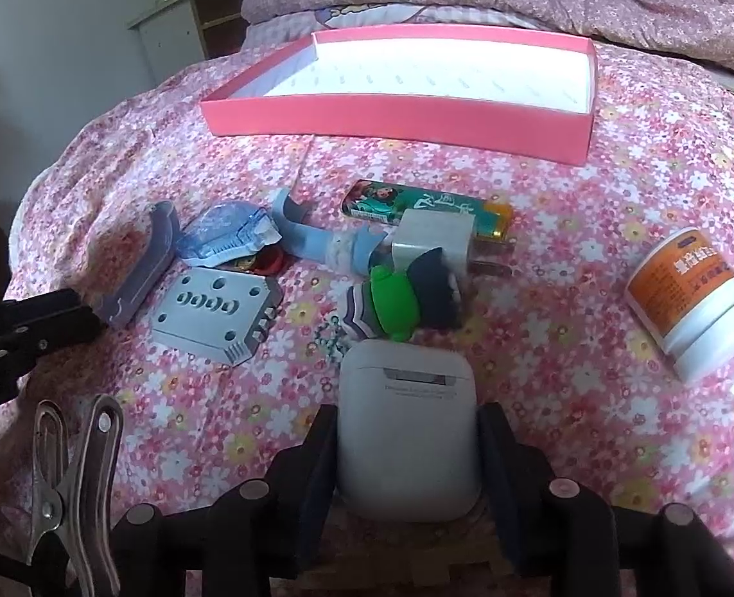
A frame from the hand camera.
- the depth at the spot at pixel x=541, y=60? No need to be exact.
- 260 millimetres
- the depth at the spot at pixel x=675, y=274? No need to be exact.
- 99 millimetres
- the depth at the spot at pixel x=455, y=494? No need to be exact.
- 95 millimetres
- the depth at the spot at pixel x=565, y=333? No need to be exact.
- 132 millimetres
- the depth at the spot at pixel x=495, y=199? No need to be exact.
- 181 millimetres
